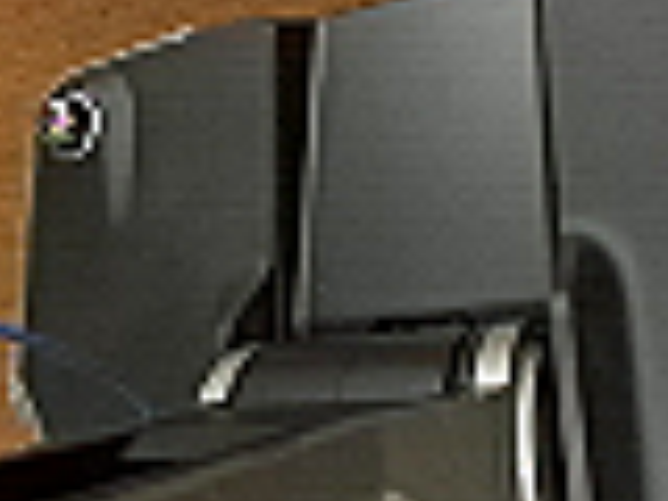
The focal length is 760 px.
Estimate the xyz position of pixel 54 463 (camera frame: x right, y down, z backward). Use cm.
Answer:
(-8.8, 6.9, -26.0)

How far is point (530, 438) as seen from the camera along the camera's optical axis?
0.31 meters

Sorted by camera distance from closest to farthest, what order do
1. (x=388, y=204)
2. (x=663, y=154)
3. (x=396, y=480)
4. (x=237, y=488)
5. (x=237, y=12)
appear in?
(x=237, y=488) → (x=396, y=480) → (x=663, y=154) → (x=388, y=204) → (x=237, y=12)

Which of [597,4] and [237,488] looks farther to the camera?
[597,4]

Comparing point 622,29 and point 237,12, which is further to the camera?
point 237,12

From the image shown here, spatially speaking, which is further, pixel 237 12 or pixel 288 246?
pixel 237 12

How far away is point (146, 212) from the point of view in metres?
0.57

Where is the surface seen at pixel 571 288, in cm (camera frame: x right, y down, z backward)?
(12.9, 2.0, -39.4)

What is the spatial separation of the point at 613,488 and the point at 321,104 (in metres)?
0.33

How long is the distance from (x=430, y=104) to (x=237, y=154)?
13.7 centimetres

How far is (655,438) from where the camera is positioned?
35.1 cm

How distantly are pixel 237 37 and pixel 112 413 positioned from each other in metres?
0.28

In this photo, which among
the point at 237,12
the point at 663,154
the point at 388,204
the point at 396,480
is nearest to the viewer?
the point at 396,480

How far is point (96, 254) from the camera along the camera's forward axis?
1.927 feet

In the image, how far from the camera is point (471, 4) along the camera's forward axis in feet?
1.64

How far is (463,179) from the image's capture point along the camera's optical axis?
47.5 cm

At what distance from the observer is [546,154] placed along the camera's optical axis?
1.464 ft

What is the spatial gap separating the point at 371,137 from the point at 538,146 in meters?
0.12

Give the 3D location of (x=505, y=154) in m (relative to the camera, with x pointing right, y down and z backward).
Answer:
(0.108, -0.061, -0.465)

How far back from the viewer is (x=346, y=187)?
51.8cm

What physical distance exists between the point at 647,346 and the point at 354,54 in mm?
291

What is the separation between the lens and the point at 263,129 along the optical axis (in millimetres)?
528
